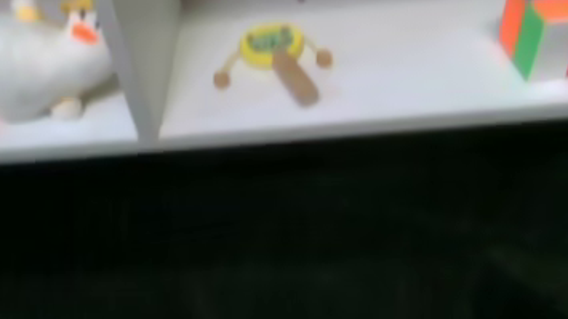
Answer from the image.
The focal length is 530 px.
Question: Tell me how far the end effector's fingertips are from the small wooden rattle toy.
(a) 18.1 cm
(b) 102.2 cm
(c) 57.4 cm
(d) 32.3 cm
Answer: (d)

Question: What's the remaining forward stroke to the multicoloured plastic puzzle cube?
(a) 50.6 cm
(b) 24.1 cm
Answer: (b)

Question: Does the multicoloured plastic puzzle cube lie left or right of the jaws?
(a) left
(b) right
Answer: (b)

